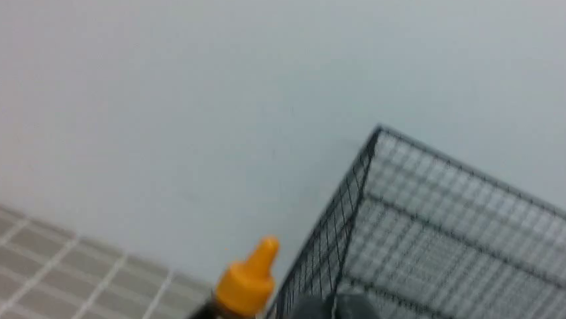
Q: What's the camera depth reading for pixel [12, 126]? Roughly is fine.
A: Approximately 0.59 metres.
Q: What is the depth value of pixel [382, 164]? Roughly is fine.
A: Approximately 0.58 metres.
Q: Checking: how far is pixel [424, 183] from my camera right now? Roughly is fine.
A: Approximately 0.58 metres.
Q: Find the distance between pixel [24, 107] and the camera. Roughly is fine.
A: Approximately 0.58 metres.
Q: Work out how far pixel [24, 107] is from pixel [411, 71]. Roughly is fine.
A: Approximately 0.36 metres.
